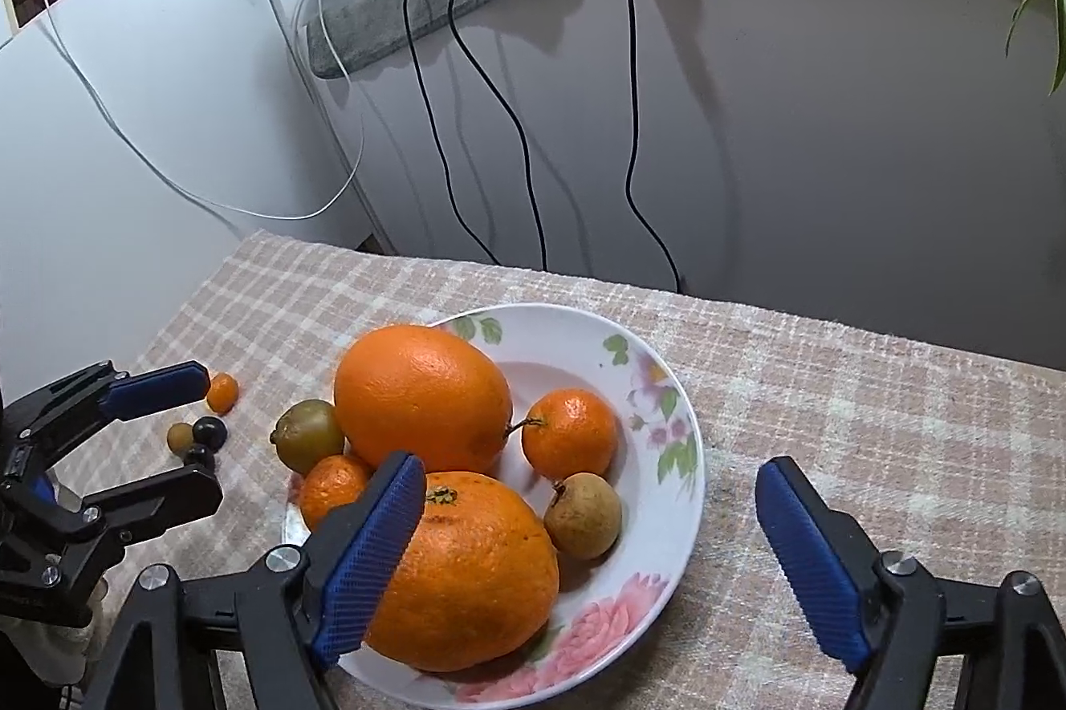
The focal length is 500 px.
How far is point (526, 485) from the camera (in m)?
0.198
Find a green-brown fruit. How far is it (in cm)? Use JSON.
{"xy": [585, 511], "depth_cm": 15.9}
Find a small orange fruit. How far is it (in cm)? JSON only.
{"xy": [572, 428], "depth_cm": 17.8}
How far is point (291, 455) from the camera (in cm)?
17.5
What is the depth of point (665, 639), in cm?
14.9
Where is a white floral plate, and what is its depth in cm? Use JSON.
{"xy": [545, 348], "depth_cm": 22.7}
